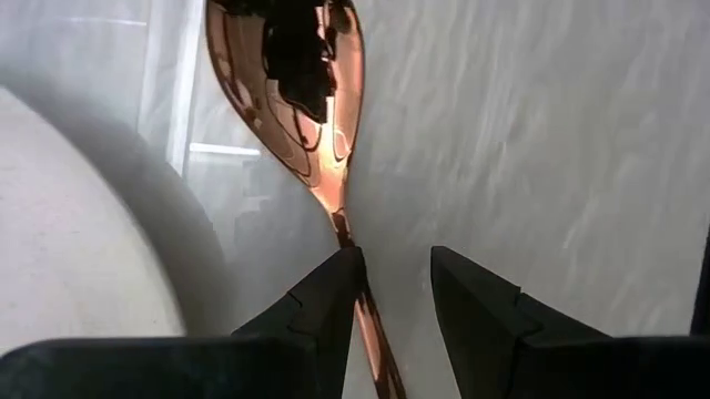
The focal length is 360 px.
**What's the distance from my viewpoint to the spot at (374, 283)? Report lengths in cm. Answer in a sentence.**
In camera coordinates, the spot at (374, 283) has a depth of 10.6 cm.

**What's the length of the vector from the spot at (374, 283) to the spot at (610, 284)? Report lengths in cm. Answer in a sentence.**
The segment joining the spot at (374, 283) and the spot at (610, 284) has a length of 8.6 cm.

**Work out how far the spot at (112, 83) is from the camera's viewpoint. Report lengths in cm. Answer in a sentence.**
The image puts the spot at (112, 83) at a depth of 9.0 cm.

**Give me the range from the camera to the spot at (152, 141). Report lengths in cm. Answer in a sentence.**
The distance from the camera to the spot at (152, 141) is 9.1 cm.

